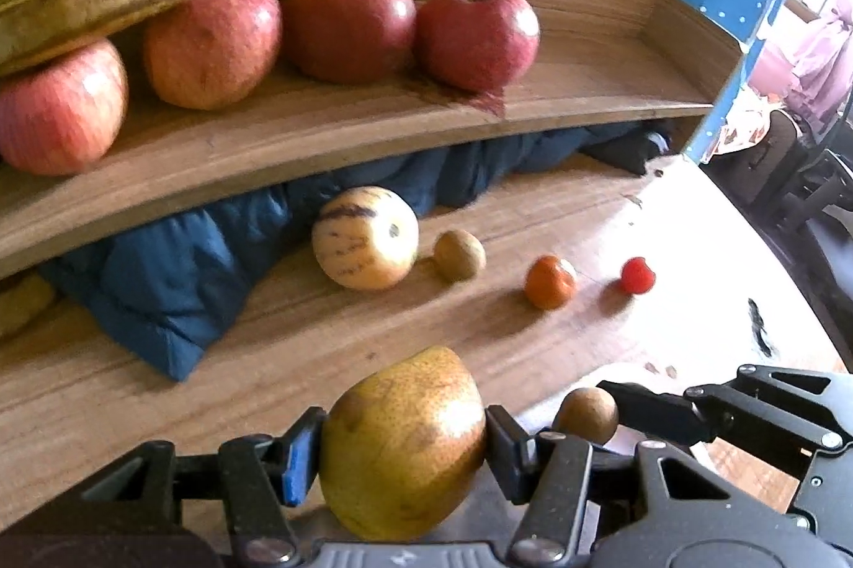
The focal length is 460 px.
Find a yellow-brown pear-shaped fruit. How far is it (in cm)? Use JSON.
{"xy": [405, 436], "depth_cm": 11.3}
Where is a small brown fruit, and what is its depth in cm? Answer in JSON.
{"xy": [587, 413], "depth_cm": 15.9}
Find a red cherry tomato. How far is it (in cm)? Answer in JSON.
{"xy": [636, 274], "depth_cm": 25.1}
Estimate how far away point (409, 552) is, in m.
0.061
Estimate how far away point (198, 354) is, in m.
0.190
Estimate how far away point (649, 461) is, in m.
0.080
